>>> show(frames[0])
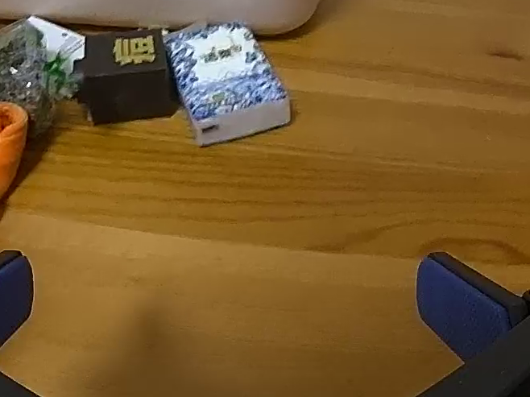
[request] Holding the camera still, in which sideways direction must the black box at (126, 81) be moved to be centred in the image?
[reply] Right
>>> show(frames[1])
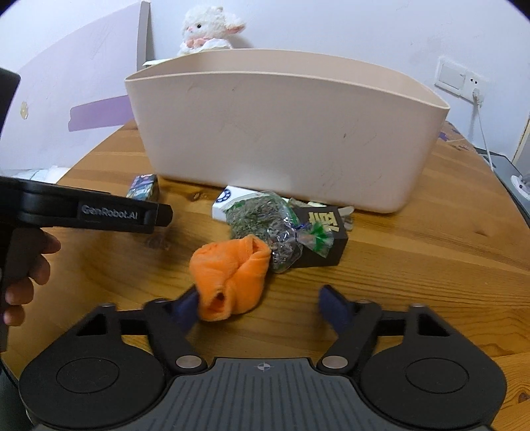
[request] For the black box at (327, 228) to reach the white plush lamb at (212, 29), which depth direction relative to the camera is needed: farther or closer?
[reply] Farther
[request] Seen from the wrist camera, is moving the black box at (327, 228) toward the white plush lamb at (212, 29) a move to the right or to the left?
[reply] Left
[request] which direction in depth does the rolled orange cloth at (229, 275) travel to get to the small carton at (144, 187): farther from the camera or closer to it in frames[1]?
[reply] Farther
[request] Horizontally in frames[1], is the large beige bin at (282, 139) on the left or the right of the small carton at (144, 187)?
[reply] Right
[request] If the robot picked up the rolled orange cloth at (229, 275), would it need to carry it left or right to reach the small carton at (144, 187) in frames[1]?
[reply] Left
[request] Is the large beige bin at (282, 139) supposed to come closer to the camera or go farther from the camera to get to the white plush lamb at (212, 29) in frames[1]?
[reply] Farther
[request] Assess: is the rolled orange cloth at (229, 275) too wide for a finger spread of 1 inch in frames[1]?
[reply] Yes
